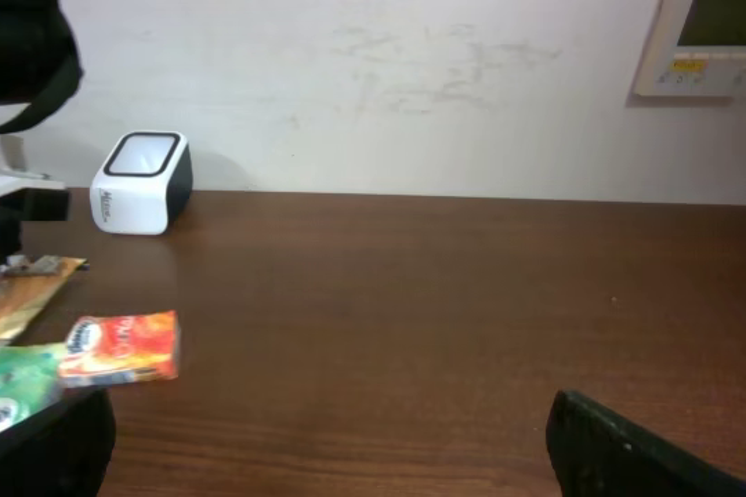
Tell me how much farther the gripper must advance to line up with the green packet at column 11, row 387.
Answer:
Around 0.146 m forward.
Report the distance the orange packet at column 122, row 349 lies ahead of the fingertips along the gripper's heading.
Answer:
The orange packet at column 122, row 349 is 0.182 m ahead.
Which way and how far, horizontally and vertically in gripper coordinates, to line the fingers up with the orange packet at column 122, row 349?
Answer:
Move the gripper 0.146 m to the left and 0.125 m down.
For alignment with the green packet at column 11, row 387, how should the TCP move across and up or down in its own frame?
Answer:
The sideways and vertical offset from the gripper's axis to the green packet at column 11, row 387 is 0.203 m to the left and 0.127 m down.
